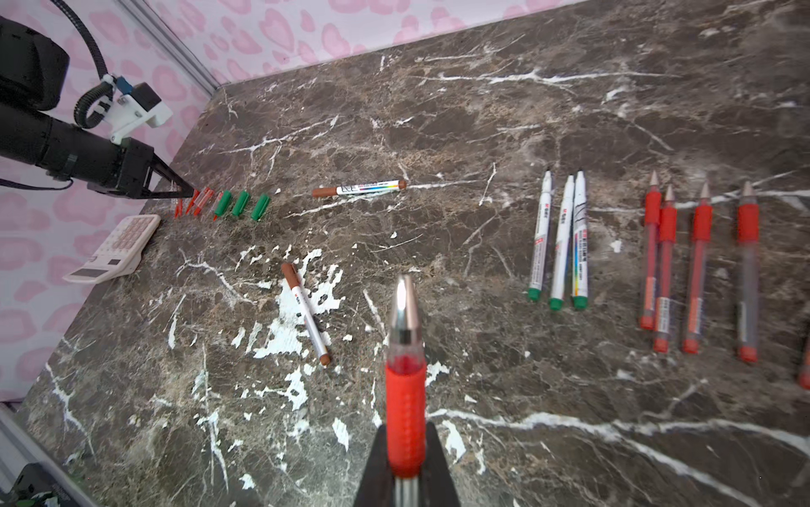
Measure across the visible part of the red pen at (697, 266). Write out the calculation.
Actual size ≈ 13.7 cm
Edge pixels: (690, 353), (705, 182)
Apparent size = √((705 − 690)² + (353 − 182)²) = 172 px
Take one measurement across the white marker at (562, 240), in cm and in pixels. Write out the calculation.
Actual size ≈ 12.8 cm
Edge pixels: (555, 310), (570, 175)
Apparent size = √((570 − 555)² + (310 − 175)²) = 136 px
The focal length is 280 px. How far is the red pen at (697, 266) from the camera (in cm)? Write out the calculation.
Depth = focal length × actual size / apparent size = 280 × 13.7 / 172 = 22.3 cm
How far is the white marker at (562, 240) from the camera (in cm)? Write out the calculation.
Depth = focal length × actual size / apparent size = 280 × 12.8 / 136 = 26.4 cm
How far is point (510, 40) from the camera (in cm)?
40.0
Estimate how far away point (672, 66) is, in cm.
29.8
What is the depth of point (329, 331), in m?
0.316
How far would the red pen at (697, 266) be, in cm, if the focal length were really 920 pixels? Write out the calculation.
Depth = focal length × actual size / apparent size = 920 × 13.7 / 172 = 73.3 cm
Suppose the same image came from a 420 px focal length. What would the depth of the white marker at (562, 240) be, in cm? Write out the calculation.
Depth = focal length × actual size / apparent size = 420 × 12.8 / 136 = 39.5 cm
